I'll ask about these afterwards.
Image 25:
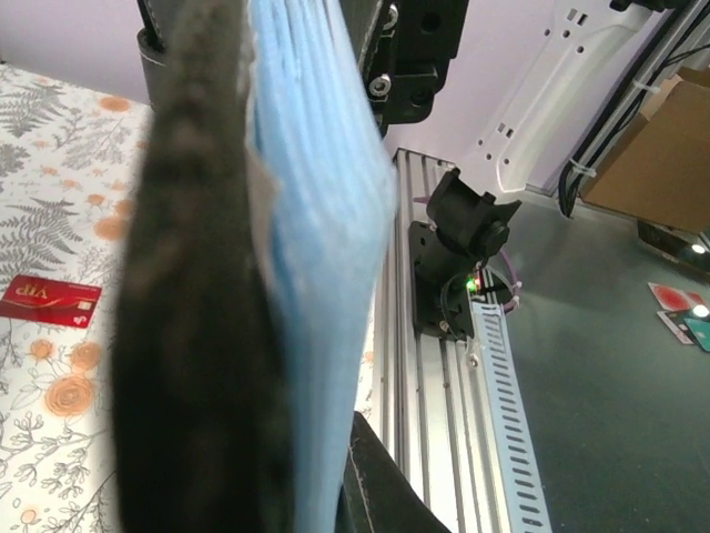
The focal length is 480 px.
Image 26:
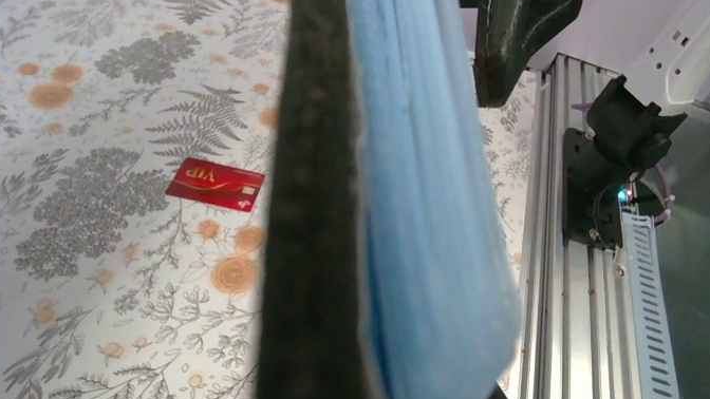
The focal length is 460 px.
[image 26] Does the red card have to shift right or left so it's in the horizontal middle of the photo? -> right
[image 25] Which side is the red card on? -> left
